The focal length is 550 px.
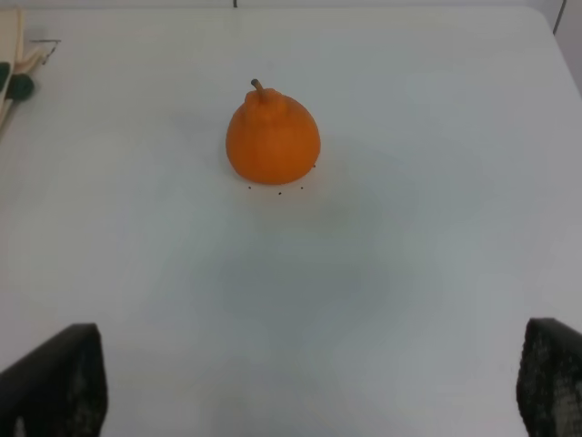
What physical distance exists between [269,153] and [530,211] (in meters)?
0.227

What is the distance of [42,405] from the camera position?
0.101m

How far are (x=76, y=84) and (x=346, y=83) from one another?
28.8 cm

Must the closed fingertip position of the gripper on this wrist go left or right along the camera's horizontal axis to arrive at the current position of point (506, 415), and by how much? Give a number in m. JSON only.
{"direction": "right", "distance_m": 0.134}

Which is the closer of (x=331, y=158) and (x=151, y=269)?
(x=151, y=269)

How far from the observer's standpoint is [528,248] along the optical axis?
448 mm

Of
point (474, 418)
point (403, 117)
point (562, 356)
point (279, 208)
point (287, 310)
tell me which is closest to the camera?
point (562, 356)

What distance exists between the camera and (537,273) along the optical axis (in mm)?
432

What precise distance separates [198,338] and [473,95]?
37.9 cm

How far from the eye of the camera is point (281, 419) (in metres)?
0.359

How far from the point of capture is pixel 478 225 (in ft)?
1.523

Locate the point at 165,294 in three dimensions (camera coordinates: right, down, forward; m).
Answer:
(-0.097, 0.057, 0.422)

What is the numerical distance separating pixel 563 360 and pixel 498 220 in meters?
0.379

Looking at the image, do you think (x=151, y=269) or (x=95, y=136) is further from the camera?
(x=95, y=136)

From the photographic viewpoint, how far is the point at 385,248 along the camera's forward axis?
1.474 ft

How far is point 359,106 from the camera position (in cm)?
56.9

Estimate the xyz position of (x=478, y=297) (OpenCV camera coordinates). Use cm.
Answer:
(13.9, 5.8, 41.8)

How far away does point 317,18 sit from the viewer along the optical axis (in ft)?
2.232

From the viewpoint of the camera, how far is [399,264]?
1.438 ft

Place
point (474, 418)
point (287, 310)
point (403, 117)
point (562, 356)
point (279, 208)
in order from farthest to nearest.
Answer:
point (403, 117), point (279, 208), point (287, 310), point (474, 418), point (562, 356)

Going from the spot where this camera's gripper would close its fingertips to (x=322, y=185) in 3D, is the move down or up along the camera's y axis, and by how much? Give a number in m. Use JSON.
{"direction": "up", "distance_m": 0.060}

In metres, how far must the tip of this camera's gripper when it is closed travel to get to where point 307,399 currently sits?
0.263

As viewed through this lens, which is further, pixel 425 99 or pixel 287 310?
pixel 425 99

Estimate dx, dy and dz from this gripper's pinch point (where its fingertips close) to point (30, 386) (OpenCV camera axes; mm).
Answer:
(-48, -1, -24)

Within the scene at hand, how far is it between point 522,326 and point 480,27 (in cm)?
40.5

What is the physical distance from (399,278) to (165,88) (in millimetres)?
327

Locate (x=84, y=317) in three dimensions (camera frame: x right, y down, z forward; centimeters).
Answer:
(-15.3, 7.2, 41.0)
